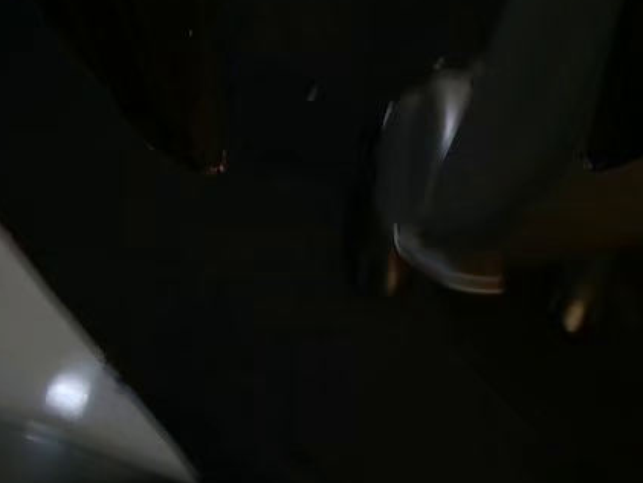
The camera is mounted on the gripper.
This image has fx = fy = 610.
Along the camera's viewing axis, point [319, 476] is 58.1 centimetres out.
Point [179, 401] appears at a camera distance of 59.0 centimetres.
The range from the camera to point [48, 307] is 60.3 centimetres.
